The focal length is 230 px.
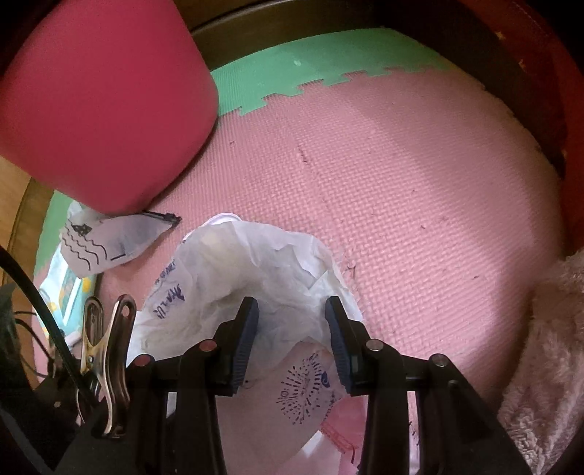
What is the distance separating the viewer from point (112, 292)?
6.85 inches

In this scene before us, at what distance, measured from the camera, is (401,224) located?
5.17 inches

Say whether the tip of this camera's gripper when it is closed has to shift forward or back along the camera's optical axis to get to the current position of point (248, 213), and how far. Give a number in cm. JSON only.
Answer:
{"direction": "forward", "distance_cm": 3.1}

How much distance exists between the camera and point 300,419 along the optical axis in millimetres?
90

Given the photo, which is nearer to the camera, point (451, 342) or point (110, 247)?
point (451, 342)

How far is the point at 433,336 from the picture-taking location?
10.4 cm

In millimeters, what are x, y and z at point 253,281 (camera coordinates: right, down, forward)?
(-21, 20, 122)

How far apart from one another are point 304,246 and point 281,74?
9.53 inches

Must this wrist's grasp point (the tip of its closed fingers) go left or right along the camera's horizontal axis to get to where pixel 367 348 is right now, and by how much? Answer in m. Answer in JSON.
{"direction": "right", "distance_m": 0.027}

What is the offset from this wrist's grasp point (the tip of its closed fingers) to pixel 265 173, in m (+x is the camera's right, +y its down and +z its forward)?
(-0.022, -0.093, 0.041)

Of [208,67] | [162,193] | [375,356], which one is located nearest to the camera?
[375,356]

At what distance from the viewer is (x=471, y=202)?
0.403 feet

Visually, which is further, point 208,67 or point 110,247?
point 208,67

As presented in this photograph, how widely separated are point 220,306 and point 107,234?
0.114m

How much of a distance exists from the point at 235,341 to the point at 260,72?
322 millimetres

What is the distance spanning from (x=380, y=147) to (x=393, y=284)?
0.106 meters

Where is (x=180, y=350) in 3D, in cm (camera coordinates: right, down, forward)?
(-6.7, 6.3, 11.1)

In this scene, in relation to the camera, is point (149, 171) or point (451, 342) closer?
point (451, 342)

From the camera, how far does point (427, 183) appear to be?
0.445 ft

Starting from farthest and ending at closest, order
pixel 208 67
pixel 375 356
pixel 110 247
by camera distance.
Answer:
pixel 208 67
pixel 110 247
pixel 375 356

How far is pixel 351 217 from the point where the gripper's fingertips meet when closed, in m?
0.067

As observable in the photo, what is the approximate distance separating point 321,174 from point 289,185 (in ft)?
0.081

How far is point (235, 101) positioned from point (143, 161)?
14.4 centimetres

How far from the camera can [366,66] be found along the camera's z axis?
7.91 inches

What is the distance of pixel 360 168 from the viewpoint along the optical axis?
0.152 metres

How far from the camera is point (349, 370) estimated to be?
6.8 cm

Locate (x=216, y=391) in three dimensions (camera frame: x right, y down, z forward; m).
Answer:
(-0.026, 0.050, 0.061)
